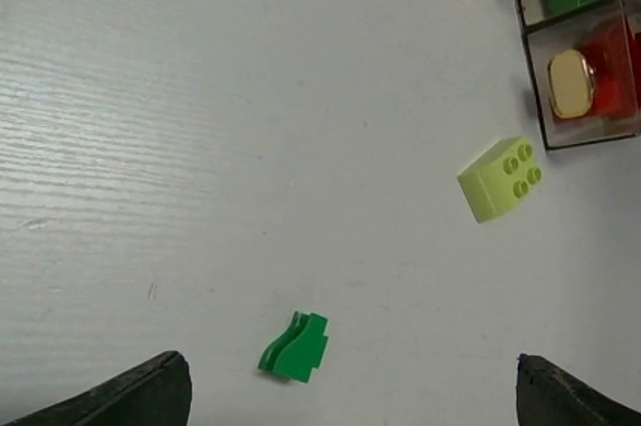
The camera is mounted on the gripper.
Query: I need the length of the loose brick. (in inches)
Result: Approximately 2.0 inches.
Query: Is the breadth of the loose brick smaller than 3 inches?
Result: Yes.
